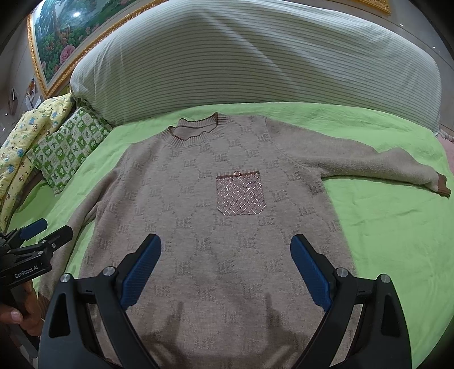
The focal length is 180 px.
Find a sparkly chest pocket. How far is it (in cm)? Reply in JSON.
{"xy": [240, 195], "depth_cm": 27.4}
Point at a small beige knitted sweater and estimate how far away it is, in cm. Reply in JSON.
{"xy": [227, 227], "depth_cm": 24.5}
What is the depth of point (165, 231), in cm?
24.8
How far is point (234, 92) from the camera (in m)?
0.402
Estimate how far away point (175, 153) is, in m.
0.356
